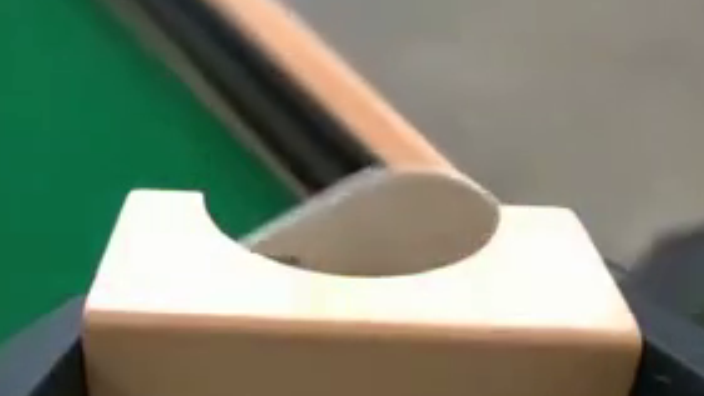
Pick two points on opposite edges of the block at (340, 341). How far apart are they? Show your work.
True size ≈ 6.1 cm
Edges: (83, 335), (637, 349)
Apparent size = √((637 − 83)² + (349 − 335)²) = 554 px
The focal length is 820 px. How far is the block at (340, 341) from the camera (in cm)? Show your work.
Distance = focal length × true size / apparent size = 820 × 6.1 / 554 = 9.0 cm
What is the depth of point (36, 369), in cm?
8.1
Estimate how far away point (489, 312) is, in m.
0.094
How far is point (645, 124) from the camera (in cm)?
121.1
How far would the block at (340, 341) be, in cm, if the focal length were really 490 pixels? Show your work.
Distance = focal length × true size / apparent size = 490 × 6.1 / 554 = 5.4 cm
